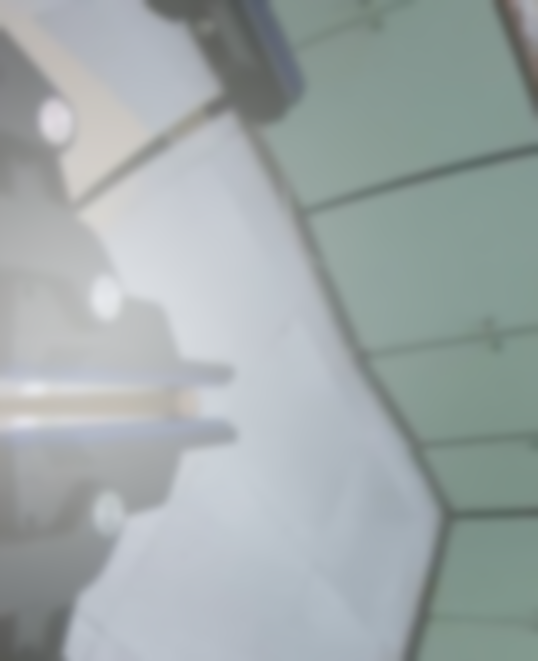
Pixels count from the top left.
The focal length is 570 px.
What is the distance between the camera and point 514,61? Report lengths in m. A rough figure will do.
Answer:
Close to 1.1 m.
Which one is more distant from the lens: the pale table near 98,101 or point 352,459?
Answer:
Point 352,459 is further away.
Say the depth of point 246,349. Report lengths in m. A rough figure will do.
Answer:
About 1.4 m.
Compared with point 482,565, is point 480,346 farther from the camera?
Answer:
No.
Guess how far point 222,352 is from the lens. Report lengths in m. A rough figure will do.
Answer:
1.3 m from the camera.
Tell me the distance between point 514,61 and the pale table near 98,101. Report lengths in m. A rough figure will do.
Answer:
Close to 1.0 m.
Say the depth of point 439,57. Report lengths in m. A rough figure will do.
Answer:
Roughly 1.2 m.
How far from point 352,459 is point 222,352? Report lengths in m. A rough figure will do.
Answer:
About 0.6 m, straight-line.
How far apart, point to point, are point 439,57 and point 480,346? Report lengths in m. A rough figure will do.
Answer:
I get 0.8 m.
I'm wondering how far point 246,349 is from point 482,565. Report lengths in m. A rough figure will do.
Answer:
~1.3 m
